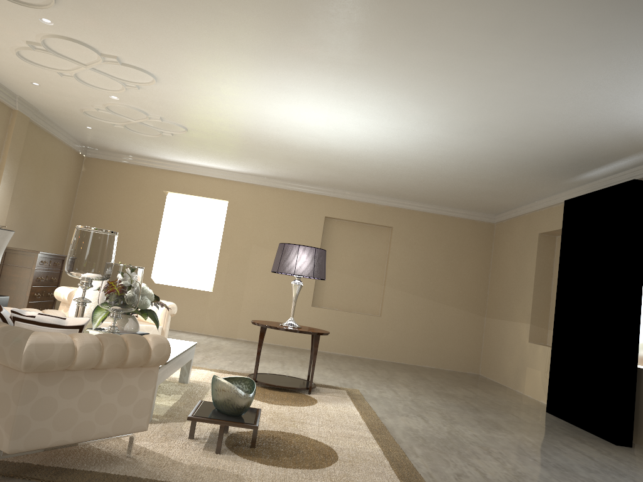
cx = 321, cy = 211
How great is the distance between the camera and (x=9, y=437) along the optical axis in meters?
1.81

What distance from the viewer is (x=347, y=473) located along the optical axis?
2608mm

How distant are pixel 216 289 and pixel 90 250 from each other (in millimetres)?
4990

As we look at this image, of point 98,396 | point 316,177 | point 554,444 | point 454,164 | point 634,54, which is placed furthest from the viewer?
point 316,177

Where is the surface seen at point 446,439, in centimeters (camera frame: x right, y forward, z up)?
(82, 368, -151)

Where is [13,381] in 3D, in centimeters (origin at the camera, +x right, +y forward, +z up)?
(-103, 186, -57)

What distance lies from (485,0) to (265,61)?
66.5 inches

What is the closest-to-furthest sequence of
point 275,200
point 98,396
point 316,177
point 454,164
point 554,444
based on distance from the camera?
point 98,396 → point 554,444 → point 454,164 → point 316,177 → point 275,200

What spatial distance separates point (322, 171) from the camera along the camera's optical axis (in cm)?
719

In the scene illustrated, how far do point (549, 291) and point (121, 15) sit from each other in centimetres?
567

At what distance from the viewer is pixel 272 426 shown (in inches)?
128

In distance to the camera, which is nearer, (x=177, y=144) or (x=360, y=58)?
(x=360, y=58)

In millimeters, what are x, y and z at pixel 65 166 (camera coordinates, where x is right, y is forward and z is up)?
(-3459, 7517, 611)

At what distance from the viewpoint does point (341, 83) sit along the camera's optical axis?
4.12 metres

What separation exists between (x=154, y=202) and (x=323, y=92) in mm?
4532

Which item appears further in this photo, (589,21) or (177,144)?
(177,144)

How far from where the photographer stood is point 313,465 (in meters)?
2.64

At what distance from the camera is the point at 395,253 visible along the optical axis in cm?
824

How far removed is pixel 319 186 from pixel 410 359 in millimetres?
2857

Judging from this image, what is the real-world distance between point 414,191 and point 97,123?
161 inches

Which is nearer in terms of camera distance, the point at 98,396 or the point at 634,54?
the point at 98,396

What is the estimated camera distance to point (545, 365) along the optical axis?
6.18 meters

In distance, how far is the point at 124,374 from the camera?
218 cm
